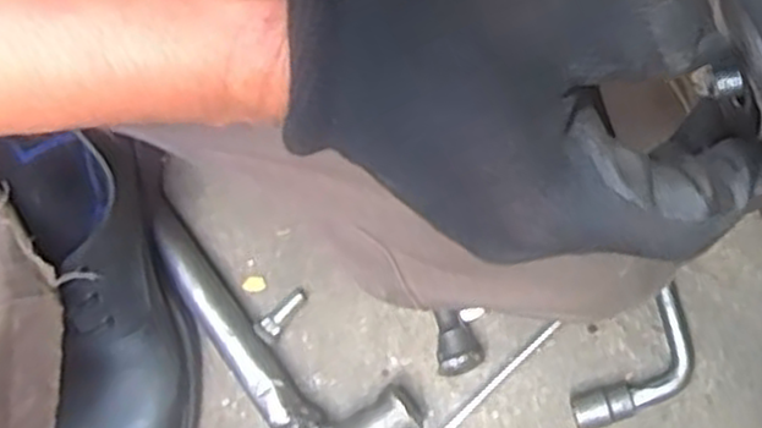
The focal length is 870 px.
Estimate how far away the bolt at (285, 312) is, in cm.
60.7
